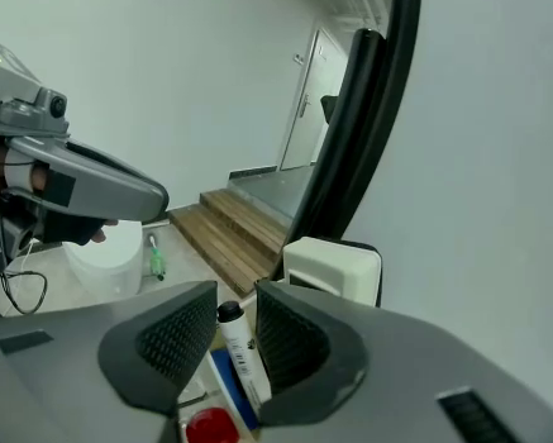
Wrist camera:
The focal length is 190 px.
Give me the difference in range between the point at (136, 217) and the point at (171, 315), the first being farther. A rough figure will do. approximately 0.03 metres
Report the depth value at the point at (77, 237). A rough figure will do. approximately 0.09 metres
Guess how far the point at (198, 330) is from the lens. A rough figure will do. approximately 0.09 metres
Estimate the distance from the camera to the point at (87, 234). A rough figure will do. approximately 0.09 metres
